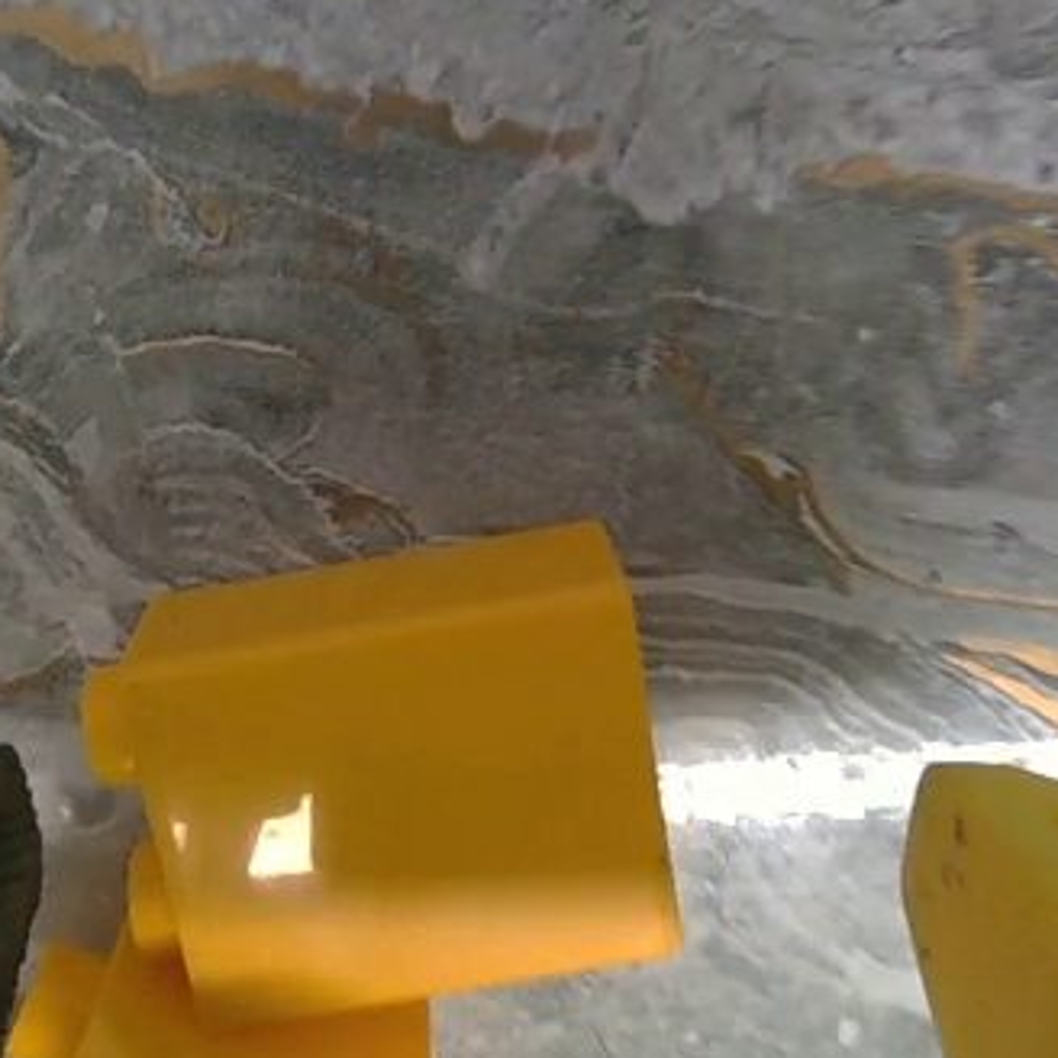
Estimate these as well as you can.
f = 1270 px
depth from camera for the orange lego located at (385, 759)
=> 3.7in.
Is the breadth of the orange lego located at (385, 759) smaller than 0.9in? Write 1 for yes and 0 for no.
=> 0
